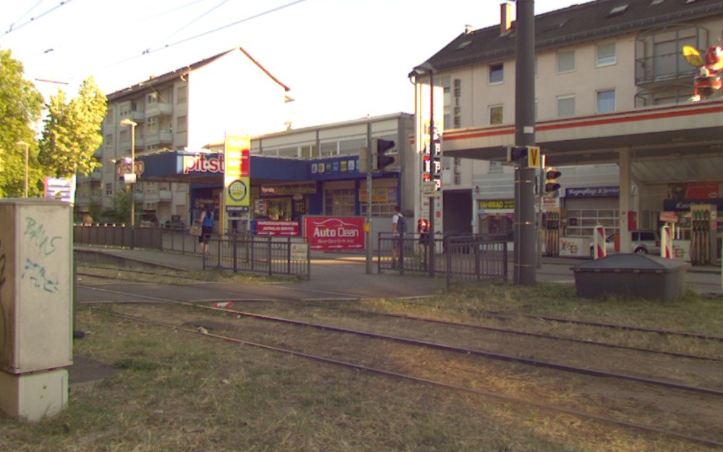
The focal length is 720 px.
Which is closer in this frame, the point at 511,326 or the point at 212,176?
the point at 511,326

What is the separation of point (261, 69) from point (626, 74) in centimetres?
4274

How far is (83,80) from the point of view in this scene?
95.4 ft

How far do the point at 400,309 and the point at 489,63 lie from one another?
3652 cm

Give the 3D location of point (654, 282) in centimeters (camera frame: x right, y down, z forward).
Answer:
(456, 85, 1140)

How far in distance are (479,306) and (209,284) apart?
620 cm

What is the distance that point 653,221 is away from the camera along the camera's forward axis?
38054mm

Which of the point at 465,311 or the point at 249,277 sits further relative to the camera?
the point at 249,277

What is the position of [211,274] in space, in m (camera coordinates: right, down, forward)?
(-3.83, 1.19, 18.34)

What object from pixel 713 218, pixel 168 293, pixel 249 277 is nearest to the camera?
pixel 168 293

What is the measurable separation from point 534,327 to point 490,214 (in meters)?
36.5

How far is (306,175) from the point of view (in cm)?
5432

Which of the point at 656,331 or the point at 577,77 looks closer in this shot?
the point at 656,331

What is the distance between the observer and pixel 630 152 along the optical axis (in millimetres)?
30116

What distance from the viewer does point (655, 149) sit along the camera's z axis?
29358 mm

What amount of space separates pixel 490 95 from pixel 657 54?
10641mm

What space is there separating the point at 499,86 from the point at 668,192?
12.5 meters

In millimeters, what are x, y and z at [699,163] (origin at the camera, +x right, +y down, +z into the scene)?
(15883, -2856, 34308)

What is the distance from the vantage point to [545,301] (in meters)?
12.0

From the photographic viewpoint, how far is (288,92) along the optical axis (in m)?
75.5

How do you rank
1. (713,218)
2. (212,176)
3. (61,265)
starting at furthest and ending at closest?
(212,176)
(713,218)
(61,265)

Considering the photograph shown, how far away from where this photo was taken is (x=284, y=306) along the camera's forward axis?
38.8 feet

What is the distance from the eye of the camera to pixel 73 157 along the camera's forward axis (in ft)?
91.8
